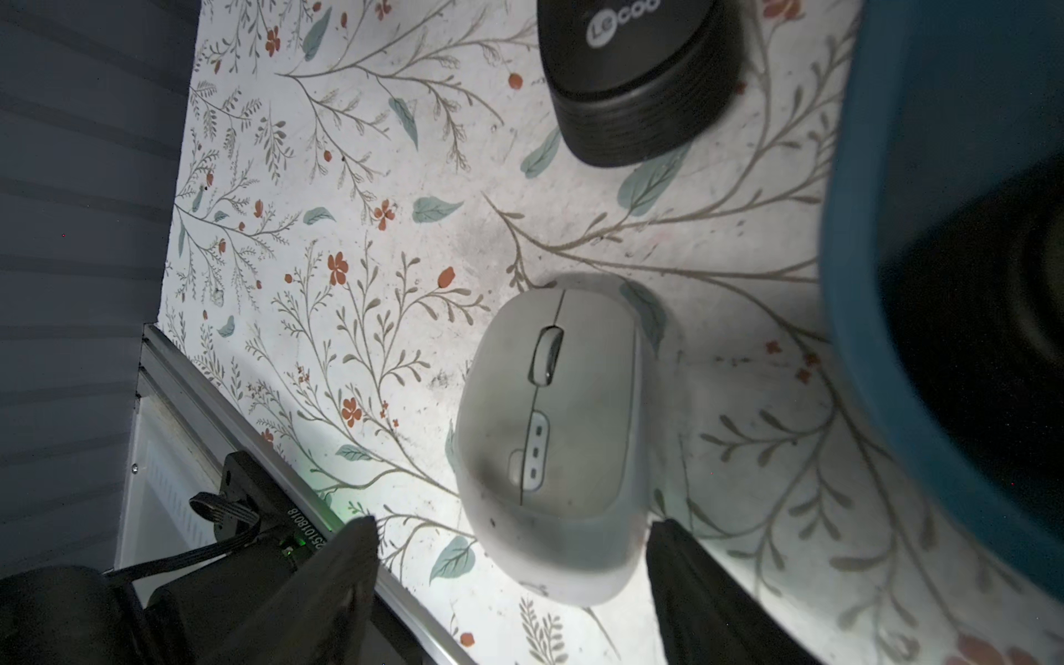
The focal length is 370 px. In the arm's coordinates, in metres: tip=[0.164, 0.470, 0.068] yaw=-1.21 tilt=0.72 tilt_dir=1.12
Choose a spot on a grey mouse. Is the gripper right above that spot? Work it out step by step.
Grey mouse: pixel (551, 431)
Going straight down, the gripper lands at: (539, 520)
Error right in the image ≈ 0.002 m
Error up in the image ≈ 0.022 m
Image right, in the arm's axes = (cos(yaw), sin(yaw)) = (cos(-1.21), sin(-1.21)) = (0.353, -0.936)
Image up, in the arm's axes = (-sin(yaw), cos(yaw)) = (0.936, 0.353)
Move = error right × image right + error up × image up = 0.002 × (0.353, -0.936) + 0.022 × (0.936, 0.353) = (0.021, 0.006) m
Target = tip + move = (0.164, 0.470) + (0.021, 0.006) = (0.185, 0.476) m
Distance to move = √(0.021² + 0.006²) = 0.022 m
Lined up (within 0.02 m)? 0.022 ≥ 0.02, so no
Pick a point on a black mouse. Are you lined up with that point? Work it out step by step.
Black mouse: pixel (639, 86)
Going straight down, the gripper lands at: (539, 520)
Error right in the image ≈ 0.026 m
Error up in the image ≈ 0.113 m
Image right, in the arm's axes = (cos(yaw), sin(yaw)) = (cos(-1.21), sin(-1.21)) = (0.353, -0.936)
Image up, in the arm's axes = (-sin(yaw), cos(yaw)) = (0.936, 0.353)
Move = error right × image right + error up × image up = 0.026 × (0.353, -0.936) + 0.113 × (0.936, 0.353) = (0.115, 0.016) m
Target = tip + move = (0.164, 0.470) + (0.115, 0.016) = (0.279, 0.486) m
Distance to move = √(0.115² + 0.016²) = 0.116 m
Lined up (within 0.02 m)? 0.116 ≥ 0.02, so no
